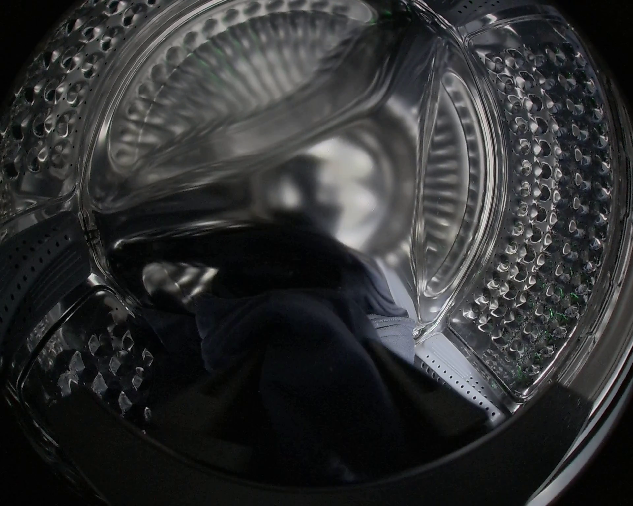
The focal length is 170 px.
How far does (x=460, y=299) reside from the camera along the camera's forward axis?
0.21 metres

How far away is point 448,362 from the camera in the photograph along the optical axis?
155mm

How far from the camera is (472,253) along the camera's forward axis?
0.675ft

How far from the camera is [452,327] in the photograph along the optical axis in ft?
0.67

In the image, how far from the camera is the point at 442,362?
15.8 cm

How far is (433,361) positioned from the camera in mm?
166

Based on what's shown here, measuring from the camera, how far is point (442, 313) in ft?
0.72

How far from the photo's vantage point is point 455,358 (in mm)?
160
